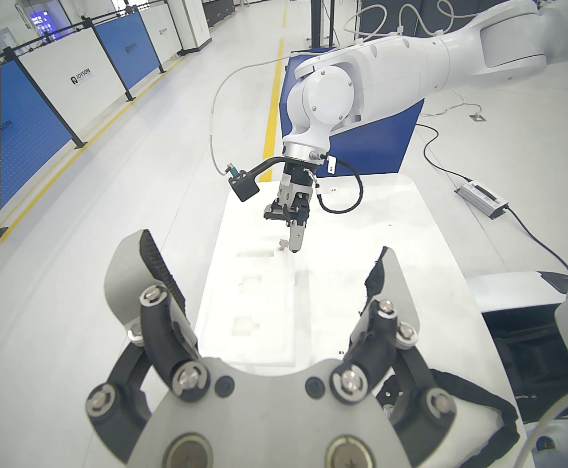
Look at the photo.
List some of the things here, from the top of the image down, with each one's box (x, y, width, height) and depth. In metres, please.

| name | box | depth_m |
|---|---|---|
| white partition panel | [140, 4, 41, 59] | 3.982 |
| blue partition panel | [95, 13, 65, 76] | 3.273 |
| white partition panel | [20, 28, 105, 103] | 2.483 |
| blue partition panel | [279, 55, 145, 122] | 0.679 |
| silver power adapter | [455, 180, 54, 39] | 1.205 |

